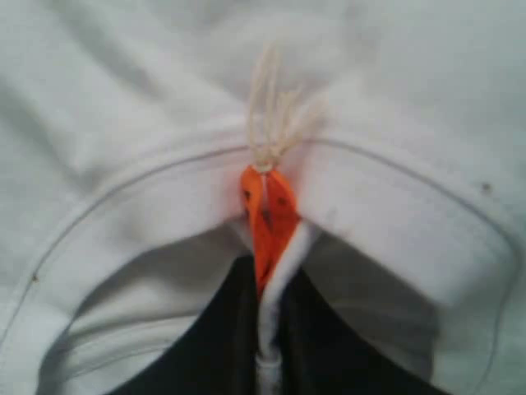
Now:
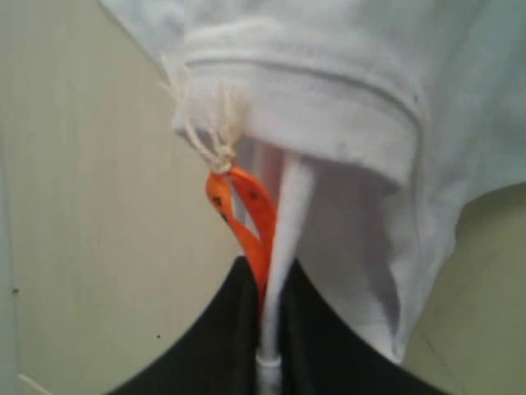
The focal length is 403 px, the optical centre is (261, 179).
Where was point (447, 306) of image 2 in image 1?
out of view
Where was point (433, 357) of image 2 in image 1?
out of view
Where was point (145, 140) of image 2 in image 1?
out of view
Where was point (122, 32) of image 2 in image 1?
out of view
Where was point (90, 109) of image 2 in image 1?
out of view
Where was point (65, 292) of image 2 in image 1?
out of view
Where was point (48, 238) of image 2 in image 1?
out of view
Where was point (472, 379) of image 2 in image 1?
out of view
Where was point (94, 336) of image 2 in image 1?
out of view
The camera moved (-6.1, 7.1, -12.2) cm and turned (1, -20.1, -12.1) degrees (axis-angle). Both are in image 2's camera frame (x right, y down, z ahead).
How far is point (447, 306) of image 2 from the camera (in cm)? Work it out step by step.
Same point in image 1: out of view, so can't triangulate
Estimated depth ≈ 26.3 cm
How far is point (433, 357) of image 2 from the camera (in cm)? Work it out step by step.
Same point in image 1: out of view, so can't triangulate
Estimated depth ≈ 27.5 cm
